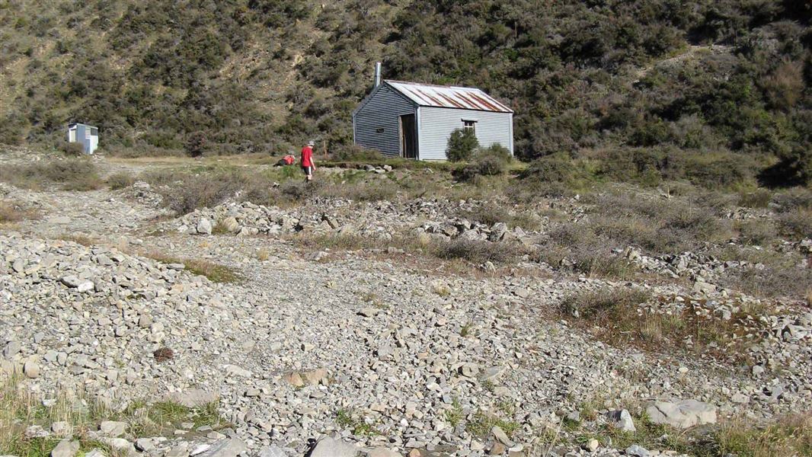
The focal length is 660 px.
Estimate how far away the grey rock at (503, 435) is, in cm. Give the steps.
Edges: (492, 426), (511, 447)
True span ~ 21.8 cm
Span in the image = sqrt((511 - 492)**2 + (447 - 426)**2) = 28 px
Distance = focal length * true span / span in the image = 660 * 21.8 / 28 = 513.9 cm
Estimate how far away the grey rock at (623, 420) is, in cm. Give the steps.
Edges: (608, 411), (635, 430)
True span ~ 27.9 cm
Span in the image = sqrt((635 - 608)**2 + (430 - 411)**2) = 33 px
Distance = focal length * true span / span in the image = 660 * 27.9 / 33 = 558.0 cm
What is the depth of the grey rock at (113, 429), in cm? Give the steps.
Edges: (99, 425), (127, 428)
True span ~ 21.5 cm
Span in the image = sqrt((127 - 99)**2 + (428 - 425)**2) = 28 px
Distance = focal length * true span / span in the image = 660 * 21.5 / 28 = 506.8 cm
